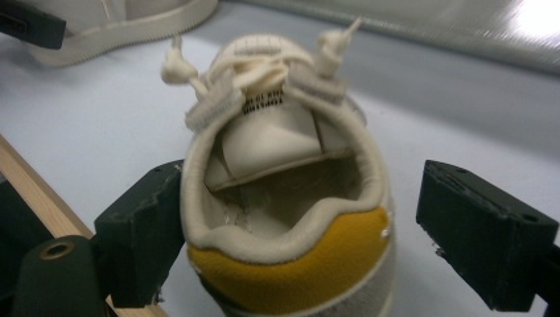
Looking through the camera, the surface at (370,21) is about 0.218 meters away.
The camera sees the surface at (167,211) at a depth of 0.075 meters.
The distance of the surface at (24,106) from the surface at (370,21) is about 0.268 meters.
